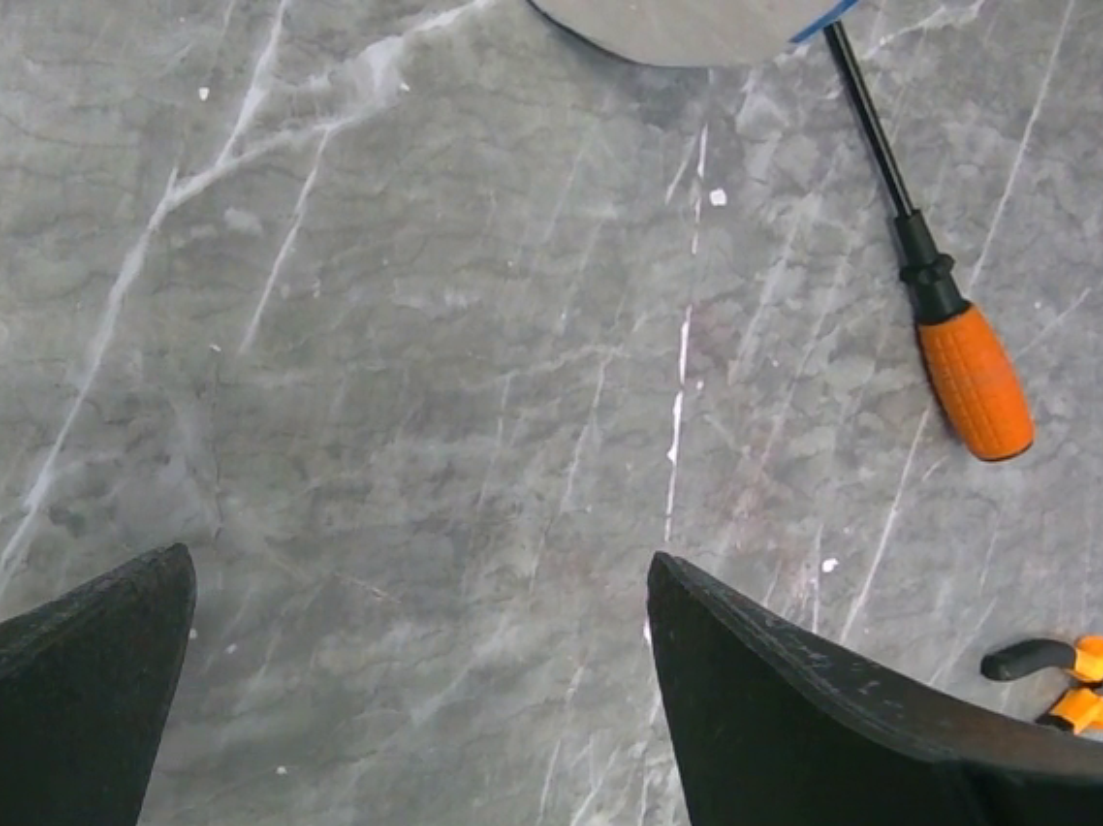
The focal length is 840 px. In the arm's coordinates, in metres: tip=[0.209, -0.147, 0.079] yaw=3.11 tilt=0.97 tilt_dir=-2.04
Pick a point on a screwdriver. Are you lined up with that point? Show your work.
Screwdriver: pixel (970, 369)
Where the gripper would land if lowered straight down: (281, 528)
Error right in the image ≈ 0.262 m
Error up in the image ≈ 0.050 m
Image right, in the arm's axes = (cos(yaw), sin(yaw)) = (cos(3.11), sin(3.11)) = (-1.000, 0.032)
Image up, in the arm's axes = (-sin(yaw), cos(yaw)) = (-0.032, -1.000)
Move = error right × image right + error up × image up = 0.262 × (-1.000, 0.032) + 0.050 × (-0.032, -1.000) = (-0.264, -0.042) m
Target = tip + move = (0.209, -0.147) + (-0.264, -0.042) = (-0.055, -0.189) m
Length of the move = √((-0.264)² + (-0.042)²) = 0.267 m
Lined up (within 0.02 m)? 0.267 ≥ 0.02, so no
